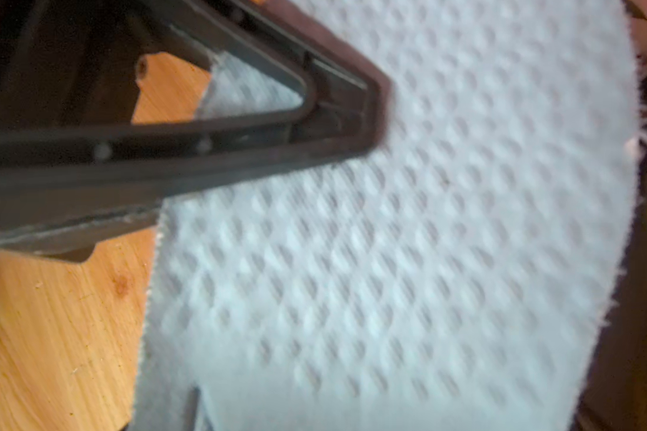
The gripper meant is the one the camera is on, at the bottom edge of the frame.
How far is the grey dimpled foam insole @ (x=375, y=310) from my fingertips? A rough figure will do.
4 centimeters

